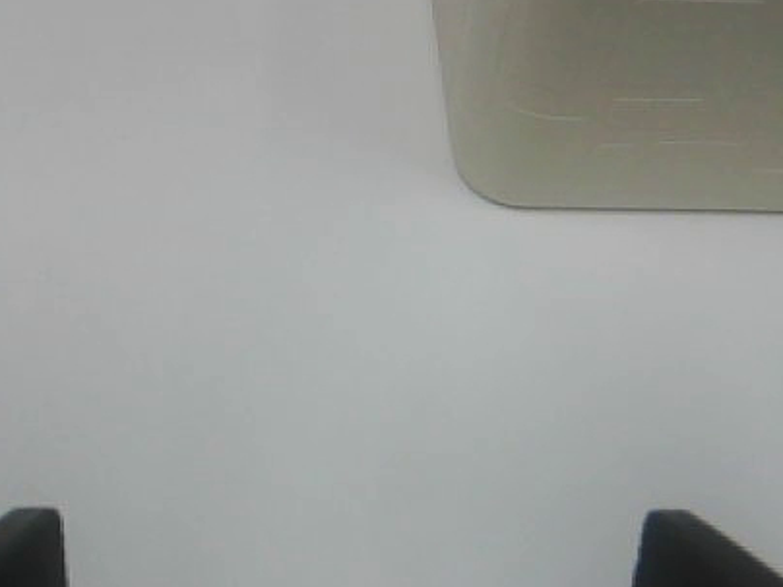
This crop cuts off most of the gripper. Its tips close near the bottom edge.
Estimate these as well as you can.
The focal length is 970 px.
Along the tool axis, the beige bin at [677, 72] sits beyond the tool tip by 28.2cm.
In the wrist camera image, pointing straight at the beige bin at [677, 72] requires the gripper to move up.
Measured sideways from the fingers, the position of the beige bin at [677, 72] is 13.2cm right.
